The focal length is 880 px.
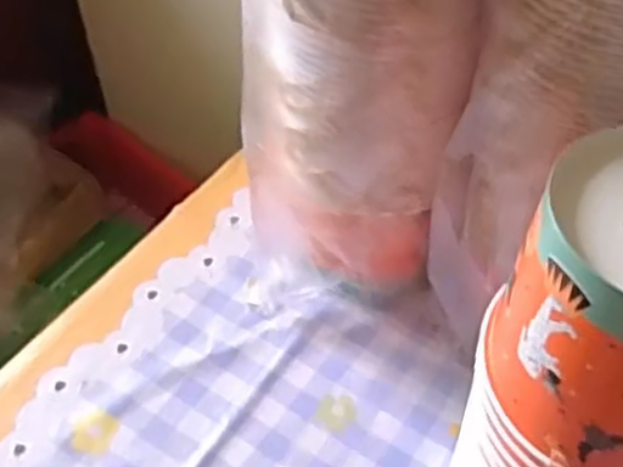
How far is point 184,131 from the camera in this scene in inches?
53.20

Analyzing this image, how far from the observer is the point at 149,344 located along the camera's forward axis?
30.93 inches

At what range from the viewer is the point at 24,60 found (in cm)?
123.0

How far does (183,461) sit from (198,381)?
0.232ft

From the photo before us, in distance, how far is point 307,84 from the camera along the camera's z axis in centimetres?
62.9

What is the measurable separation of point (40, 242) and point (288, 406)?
0.503 metres

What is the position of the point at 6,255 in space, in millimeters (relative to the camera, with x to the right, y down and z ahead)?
(-356, 22, 1081)

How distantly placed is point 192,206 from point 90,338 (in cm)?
17.1

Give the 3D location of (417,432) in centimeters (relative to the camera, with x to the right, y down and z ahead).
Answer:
(8.9, 15.9, 72.3)

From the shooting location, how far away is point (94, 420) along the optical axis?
29.16 inches

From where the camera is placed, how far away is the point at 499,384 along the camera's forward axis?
1.641ft

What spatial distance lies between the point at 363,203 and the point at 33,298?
22.30 inches

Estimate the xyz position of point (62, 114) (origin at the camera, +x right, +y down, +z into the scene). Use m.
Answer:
(-0.346, -0.171, 1.260)

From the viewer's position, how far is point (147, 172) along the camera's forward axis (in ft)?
4.438

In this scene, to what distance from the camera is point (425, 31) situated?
1.814 ft

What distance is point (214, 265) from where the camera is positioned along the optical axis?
2.741 ft

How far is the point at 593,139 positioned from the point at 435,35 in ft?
0.468

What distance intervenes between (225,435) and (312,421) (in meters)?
0.069
